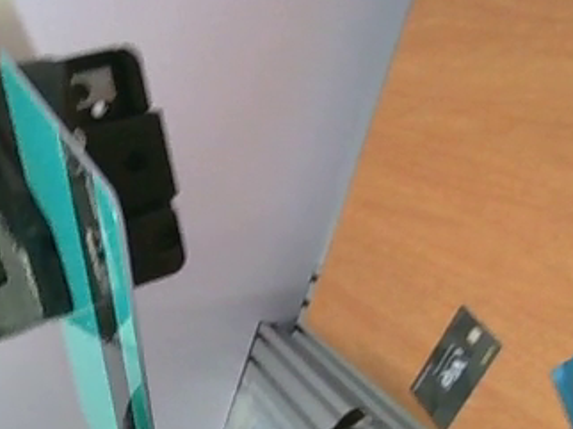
From one end to the other, the black card @ column 456, row 365 is roughly 8 cm.
Comparing how far the teal VIP card @ column 77, row 200 and the black card @ column 456, row 365 are from the camera, the nearer is the teal VIP card.
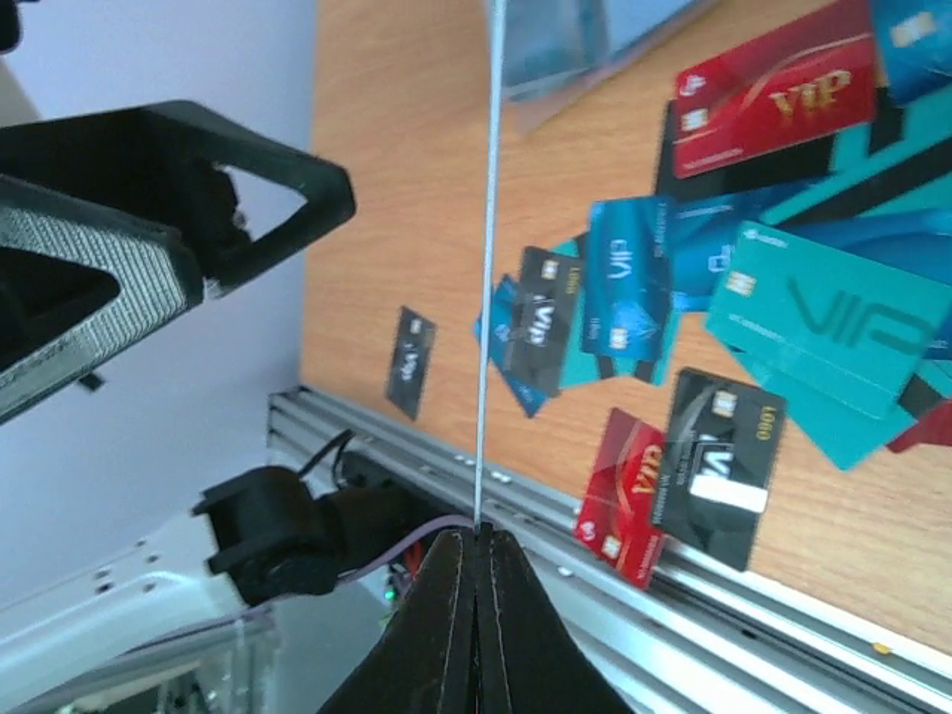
Comparing how far the teal VIP card @ column 838, row 320 and the black card @ column 725, row 424 are from the camera, the nearer is the teal VIP card.
